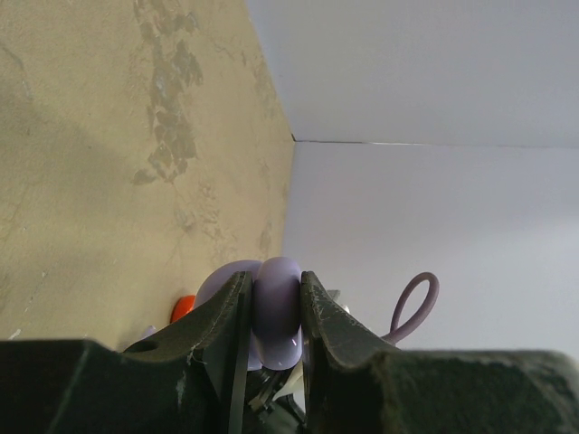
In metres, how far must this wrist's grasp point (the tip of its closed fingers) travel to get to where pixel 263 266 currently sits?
0.007

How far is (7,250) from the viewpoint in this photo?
192 millimetres

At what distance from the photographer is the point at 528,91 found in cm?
68.4

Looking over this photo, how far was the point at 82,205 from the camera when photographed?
243 mm

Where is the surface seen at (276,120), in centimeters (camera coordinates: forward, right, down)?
(73.7, -3.7, -20.8)

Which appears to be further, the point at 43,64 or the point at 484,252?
the point at 484,252

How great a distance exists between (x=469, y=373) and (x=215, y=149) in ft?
1.470

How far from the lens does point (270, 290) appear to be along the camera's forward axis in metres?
0.135

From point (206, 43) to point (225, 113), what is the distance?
0.300 feet

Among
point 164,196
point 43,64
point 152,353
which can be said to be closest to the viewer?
point 152,353

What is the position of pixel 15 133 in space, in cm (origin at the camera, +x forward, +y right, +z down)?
(19.2, -15.4, -4.8)

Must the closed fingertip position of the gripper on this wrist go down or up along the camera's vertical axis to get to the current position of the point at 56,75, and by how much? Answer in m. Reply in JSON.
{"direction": "up", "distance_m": 0.114}

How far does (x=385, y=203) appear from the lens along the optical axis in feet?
2.886

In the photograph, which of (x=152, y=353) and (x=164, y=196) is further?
(x=164, y=196)

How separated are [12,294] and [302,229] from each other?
2.351 ft

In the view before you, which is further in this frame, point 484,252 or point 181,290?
point 484,252

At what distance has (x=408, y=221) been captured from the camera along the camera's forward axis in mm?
859

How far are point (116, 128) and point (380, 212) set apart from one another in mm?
701

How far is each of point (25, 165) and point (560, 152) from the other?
105.3 centimetres

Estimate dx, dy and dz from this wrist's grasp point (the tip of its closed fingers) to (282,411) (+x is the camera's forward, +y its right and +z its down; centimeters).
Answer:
(11.3, 0.0, 11.9)

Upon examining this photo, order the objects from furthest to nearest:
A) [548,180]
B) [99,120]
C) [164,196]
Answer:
[548,180] > [164,196] > [99,120]

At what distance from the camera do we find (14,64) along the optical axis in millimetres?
189

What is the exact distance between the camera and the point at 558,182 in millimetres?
837

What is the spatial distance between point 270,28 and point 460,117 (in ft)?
1.543

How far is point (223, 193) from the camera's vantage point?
48.5 centimetres

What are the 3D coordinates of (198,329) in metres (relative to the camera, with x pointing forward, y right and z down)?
(0.084, -0.023, 0.026)

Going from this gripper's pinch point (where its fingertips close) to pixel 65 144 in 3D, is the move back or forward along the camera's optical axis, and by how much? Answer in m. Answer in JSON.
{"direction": "forward", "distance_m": 0.077}
